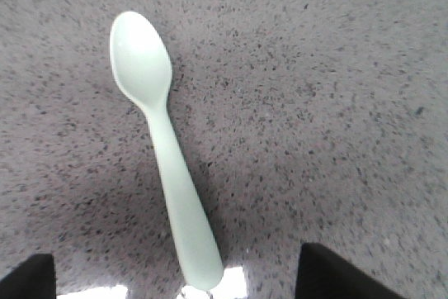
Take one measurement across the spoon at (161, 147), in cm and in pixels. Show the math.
True size ≈ 15.8 cm
Edge pixels: (127, 11), (198, 288)
Size in the image = √((198 − 127)² + (288 − 11)²) = 286 px
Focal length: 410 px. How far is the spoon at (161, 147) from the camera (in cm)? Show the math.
Depth = focal length × true size ÷ size in the image = 410 × 15.8 ÷ 286 = 22.7 cm
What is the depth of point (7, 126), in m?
0.233
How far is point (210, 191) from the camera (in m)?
0.235
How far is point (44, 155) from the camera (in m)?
0.232
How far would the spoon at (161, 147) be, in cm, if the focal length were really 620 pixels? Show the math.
Depth = focal length × true size ÷ size in the image = 620 × 15.8 ÷ 286 = 34.3 cm
